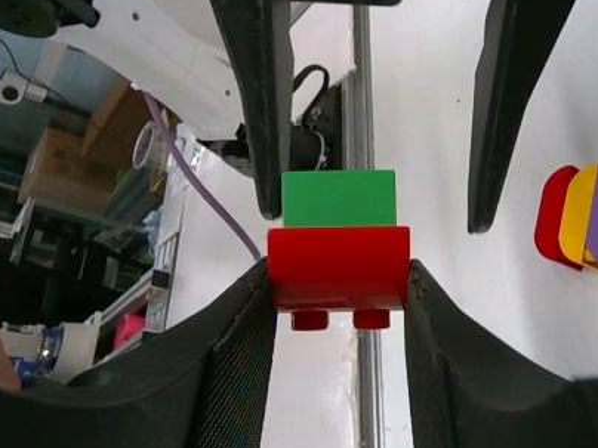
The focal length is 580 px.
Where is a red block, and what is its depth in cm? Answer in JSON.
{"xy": [555, 188], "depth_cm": 37.5}
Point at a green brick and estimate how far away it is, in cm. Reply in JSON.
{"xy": [339, 197], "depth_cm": 16.0}
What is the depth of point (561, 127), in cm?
42.7
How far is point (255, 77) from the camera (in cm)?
15.4
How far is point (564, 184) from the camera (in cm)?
37.1
